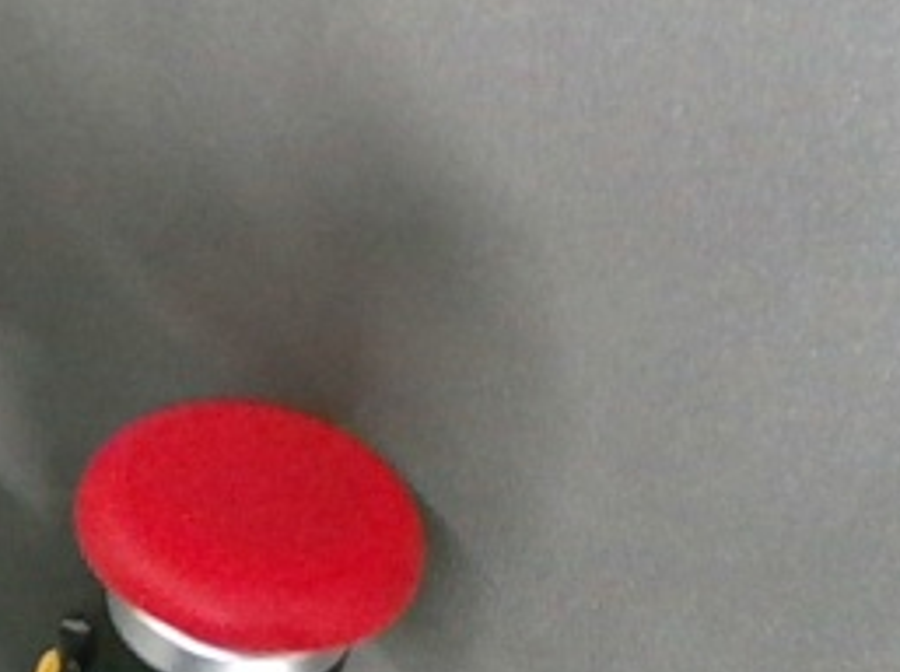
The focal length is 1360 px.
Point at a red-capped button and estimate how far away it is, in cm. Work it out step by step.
Pixel: (257, 530)
Opposite edges: (75, 526), (421, 526)
Size in the image = 421 − 75 = 346 px
Actual size ≈ 3.9 cm
Depth = focal length × actual size ÷ size in the image = 1360 × 3.9 ÷ 346 = 15.3 cm
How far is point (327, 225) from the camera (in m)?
0.16
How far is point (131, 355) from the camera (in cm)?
16.5
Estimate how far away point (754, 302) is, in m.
0.16
